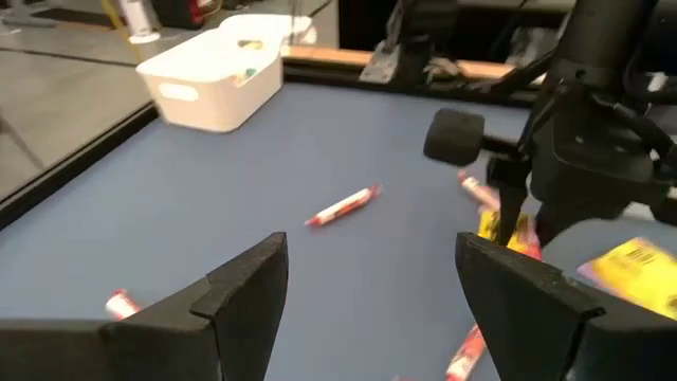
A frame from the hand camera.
How close are the fingertips to the yellow packet @ 633,270, distance-wise?
30.4 cm
